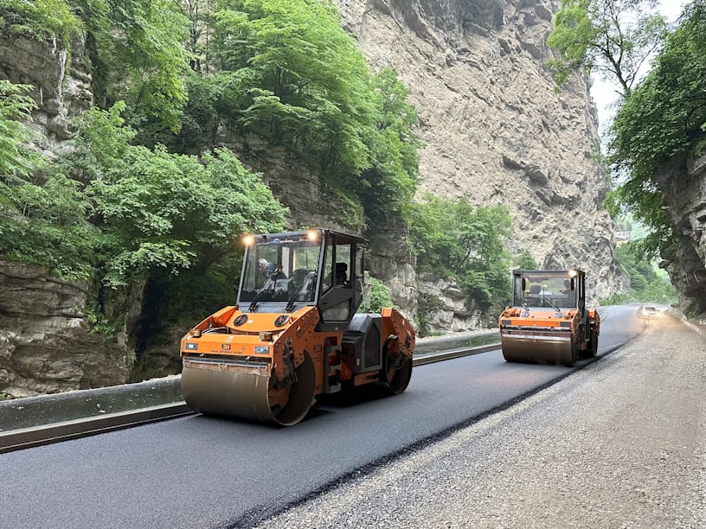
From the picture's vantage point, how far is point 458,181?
144 feet

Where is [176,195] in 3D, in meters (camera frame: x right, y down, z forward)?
(-4.33, -1.69, 11.52)

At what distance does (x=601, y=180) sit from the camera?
5933 centimetres

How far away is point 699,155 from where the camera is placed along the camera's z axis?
1865 cm

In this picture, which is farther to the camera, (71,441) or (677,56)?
(677,56)

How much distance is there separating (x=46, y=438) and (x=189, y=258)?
8368mm

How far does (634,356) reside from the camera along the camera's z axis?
43.3ft

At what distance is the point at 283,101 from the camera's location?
18.7m

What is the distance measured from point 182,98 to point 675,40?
19.0 meters

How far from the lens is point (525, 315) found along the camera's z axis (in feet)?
39.0

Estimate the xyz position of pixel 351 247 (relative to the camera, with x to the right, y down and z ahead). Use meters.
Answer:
(-0.02, -0.25, 6.95)

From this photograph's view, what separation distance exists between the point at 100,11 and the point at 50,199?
276 inches

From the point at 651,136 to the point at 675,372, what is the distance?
43.8 feet

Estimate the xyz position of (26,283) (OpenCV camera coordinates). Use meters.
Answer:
(-6.96, 0.42, 10.00)

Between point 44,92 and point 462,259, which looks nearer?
point 44,92

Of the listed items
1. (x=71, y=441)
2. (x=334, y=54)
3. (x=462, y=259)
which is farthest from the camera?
(x=462, y=259)

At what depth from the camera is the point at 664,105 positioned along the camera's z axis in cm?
1885

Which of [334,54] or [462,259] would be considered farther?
[462,259]

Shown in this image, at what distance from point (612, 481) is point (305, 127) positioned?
17.1m

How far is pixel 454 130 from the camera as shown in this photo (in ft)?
151

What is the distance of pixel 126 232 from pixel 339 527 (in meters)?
10.2

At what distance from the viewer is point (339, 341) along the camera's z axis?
21.9 feet

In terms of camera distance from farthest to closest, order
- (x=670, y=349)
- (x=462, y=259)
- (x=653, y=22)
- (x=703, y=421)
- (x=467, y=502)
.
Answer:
1. (x=462, y=259)
2. (x=653, y=22)
3. (x=670, y=349)
4. (x=703, y=421)
5. (x=467, y=502)
